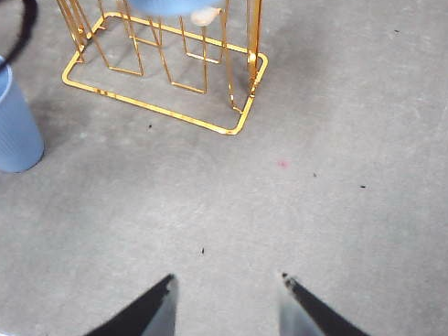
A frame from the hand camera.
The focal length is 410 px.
fingertip line-up move for the blue cup at pixel x=159, y=0 ... left 46 millimeters, up 98 millimeters
the blue cup at pixel x=159, y=0 approach depth from the gripper tips ... 176 millimeters
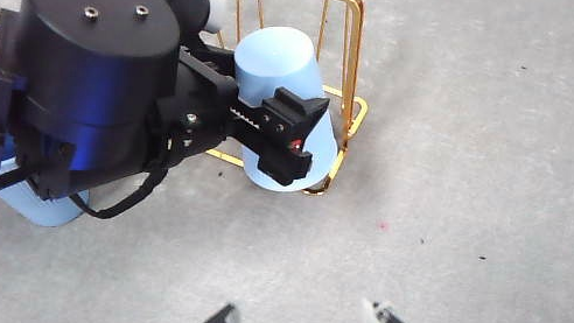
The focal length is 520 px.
fingertip line-up move for the blue cup at pixel x=273, y=58 ... left 24 millimeters, up 42 millimeters
the blue cup at pixel x=273, y=58 approach depth from the gripper tips ... 258 millimeters
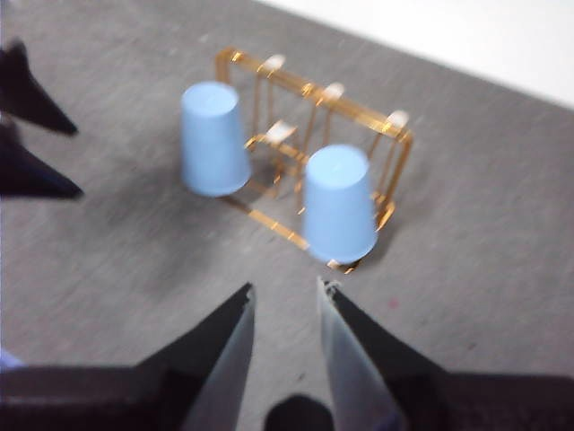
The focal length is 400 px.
the pale blue cup at pixel x=216, y=170 approach depth from the gripper tips ... 309 millimeters
